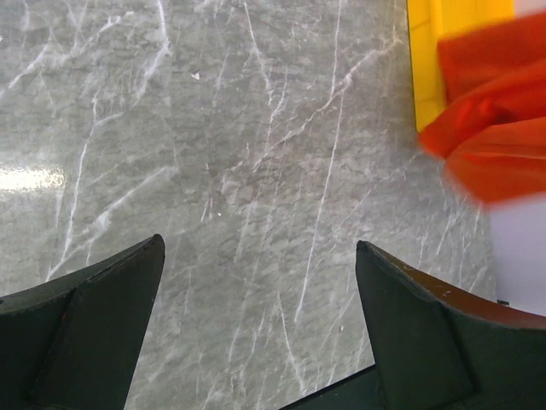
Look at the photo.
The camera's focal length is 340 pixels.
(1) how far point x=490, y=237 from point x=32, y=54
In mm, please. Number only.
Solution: 798
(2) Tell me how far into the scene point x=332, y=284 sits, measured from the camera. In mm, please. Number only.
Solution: 468
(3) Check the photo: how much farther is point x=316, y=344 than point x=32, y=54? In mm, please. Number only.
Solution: 152
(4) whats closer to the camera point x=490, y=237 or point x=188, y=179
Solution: point x=188, y=179
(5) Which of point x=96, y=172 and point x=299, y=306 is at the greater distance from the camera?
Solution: point x=299, y=306
